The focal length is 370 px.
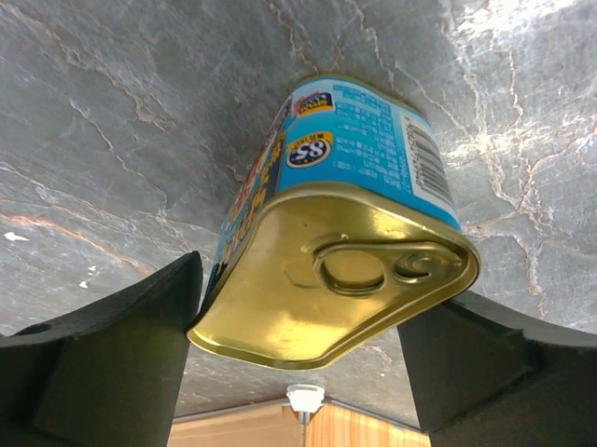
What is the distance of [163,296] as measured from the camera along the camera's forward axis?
0.11 m

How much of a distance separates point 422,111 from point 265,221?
64 mm

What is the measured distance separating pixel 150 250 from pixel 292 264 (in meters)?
0.12

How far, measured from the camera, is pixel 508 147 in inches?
4.61

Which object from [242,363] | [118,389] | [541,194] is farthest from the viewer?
[242,363]

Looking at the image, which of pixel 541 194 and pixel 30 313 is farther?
pixel 30 313

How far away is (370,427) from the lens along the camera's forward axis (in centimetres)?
38.8

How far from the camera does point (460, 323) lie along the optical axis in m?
0.09

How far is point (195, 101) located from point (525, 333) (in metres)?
0.10

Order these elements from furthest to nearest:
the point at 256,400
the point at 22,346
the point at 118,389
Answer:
the point at 256,400
the point at 118,389
the point at 22,346

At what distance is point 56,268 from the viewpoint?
20.1 cm

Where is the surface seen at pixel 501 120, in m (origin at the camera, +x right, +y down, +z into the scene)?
(0.062, -0.032, 0.110)

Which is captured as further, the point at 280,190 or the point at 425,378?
the point at 425,378

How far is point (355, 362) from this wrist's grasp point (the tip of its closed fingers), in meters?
0.17

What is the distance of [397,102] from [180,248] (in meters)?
0.12

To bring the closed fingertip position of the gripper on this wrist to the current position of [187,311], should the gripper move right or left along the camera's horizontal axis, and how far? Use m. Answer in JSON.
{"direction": "left", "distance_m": 0.039}

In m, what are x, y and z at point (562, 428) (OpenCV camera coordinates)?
(0.042, 0.033, 0.058)

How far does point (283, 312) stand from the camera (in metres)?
0.10

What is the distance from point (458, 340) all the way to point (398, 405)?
334 mm

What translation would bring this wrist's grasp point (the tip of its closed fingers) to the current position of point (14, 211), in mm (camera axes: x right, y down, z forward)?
(-126, -23, 13)

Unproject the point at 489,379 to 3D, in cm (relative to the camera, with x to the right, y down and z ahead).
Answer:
(3.9, 3.2, 7.3)

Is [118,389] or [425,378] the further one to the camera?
[425,378]

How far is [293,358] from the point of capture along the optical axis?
0.13 m

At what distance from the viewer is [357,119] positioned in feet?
0.29

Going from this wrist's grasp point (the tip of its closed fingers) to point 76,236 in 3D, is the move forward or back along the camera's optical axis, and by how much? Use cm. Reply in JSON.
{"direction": "forward", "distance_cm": 2.5}

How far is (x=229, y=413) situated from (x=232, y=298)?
37.4 cm

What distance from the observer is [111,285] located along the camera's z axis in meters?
0.21
